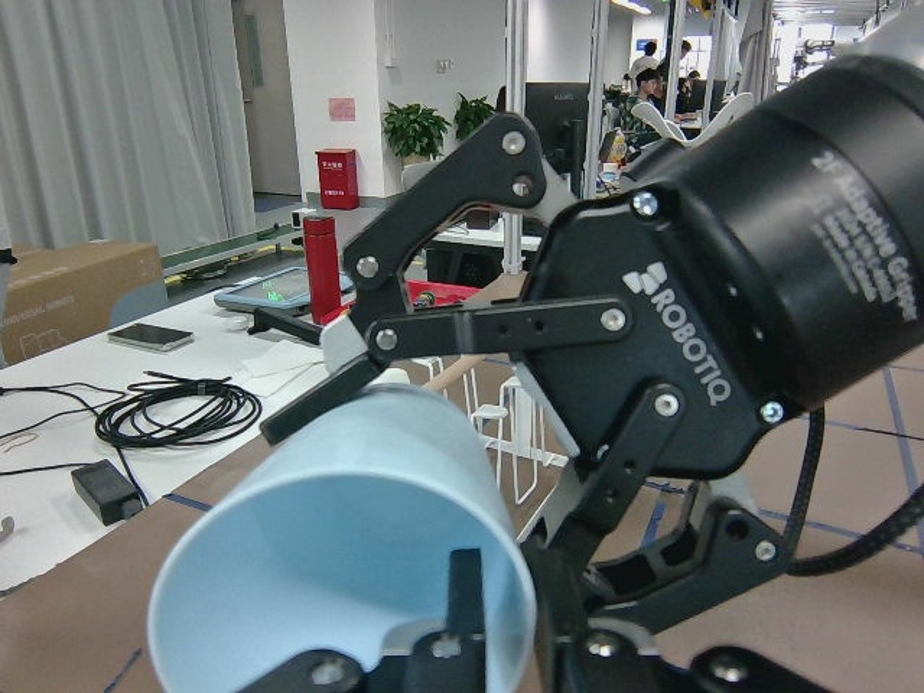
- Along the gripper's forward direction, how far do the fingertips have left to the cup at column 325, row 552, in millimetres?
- It's 35 millimetres.
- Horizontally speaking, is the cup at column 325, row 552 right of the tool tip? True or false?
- False.
